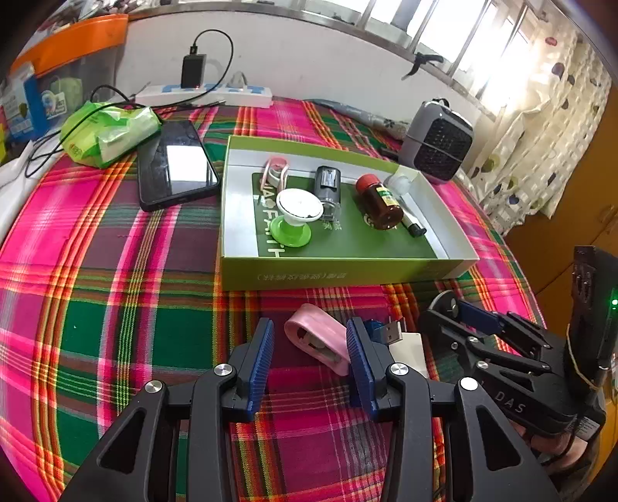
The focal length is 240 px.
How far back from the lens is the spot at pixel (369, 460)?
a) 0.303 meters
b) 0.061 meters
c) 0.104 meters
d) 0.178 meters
c

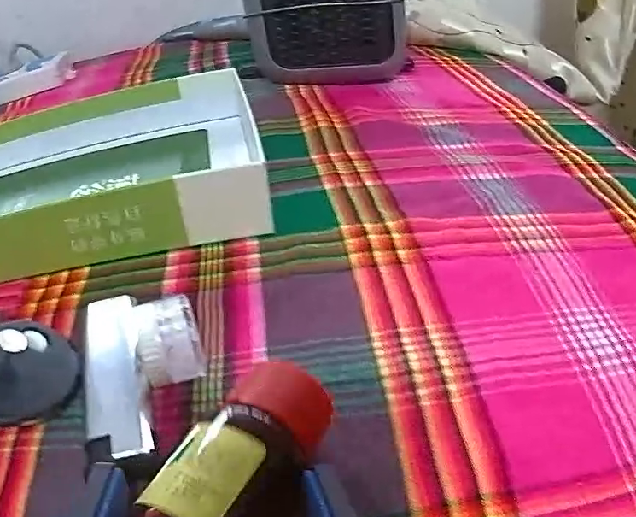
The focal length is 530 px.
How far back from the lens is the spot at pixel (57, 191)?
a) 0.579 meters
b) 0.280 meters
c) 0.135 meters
b

